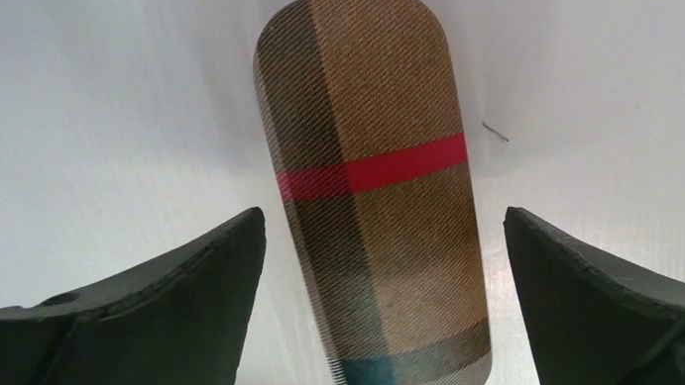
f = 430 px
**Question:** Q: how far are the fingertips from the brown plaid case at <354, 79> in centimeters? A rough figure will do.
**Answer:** 5

